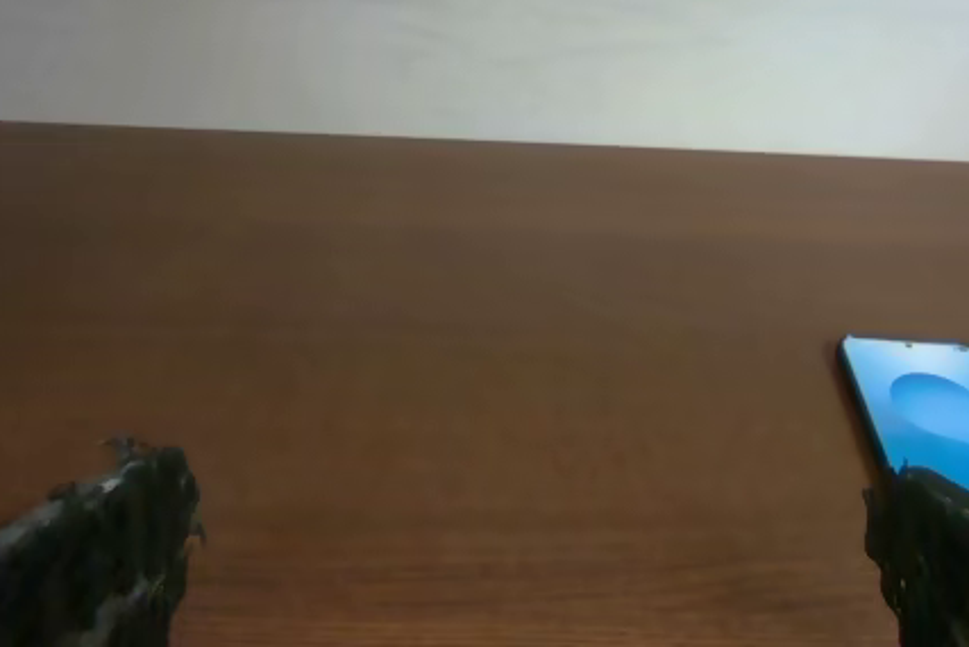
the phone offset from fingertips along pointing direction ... 21.2 cm.
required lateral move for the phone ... Right.
